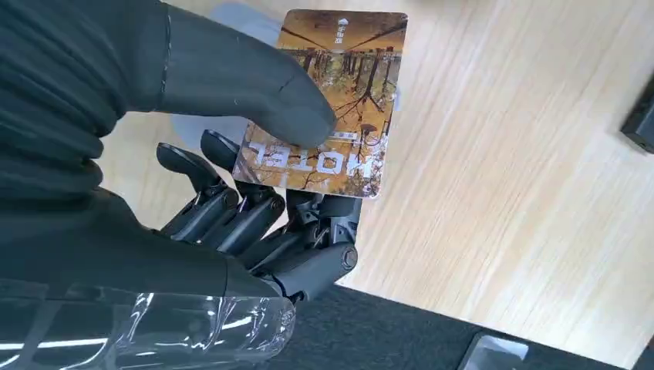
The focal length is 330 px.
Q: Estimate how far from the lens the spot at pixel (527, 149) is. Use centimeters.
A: 28.2 centimeters.
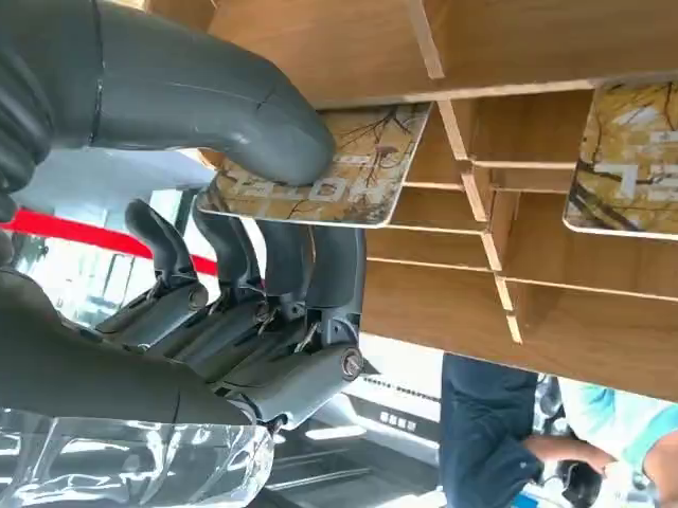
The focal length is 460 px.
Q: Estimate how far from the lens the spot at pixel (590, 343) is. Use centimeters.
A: 19.3 centimeters.
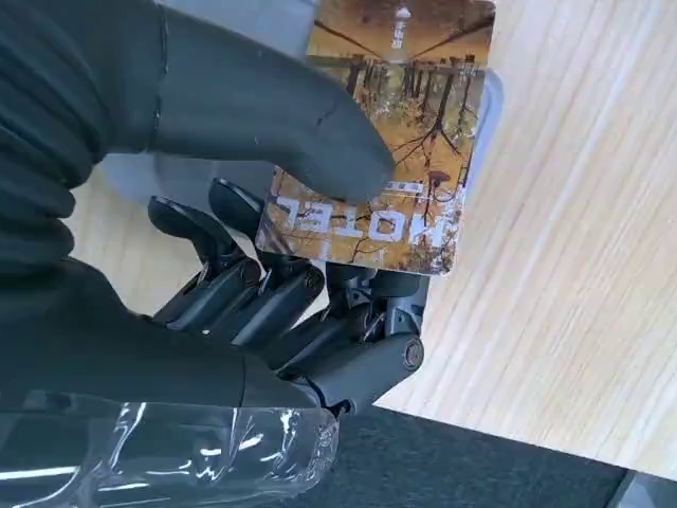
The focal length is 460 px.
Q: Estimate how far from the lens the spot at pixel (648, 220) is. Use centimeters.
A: 20.0 centimeters.
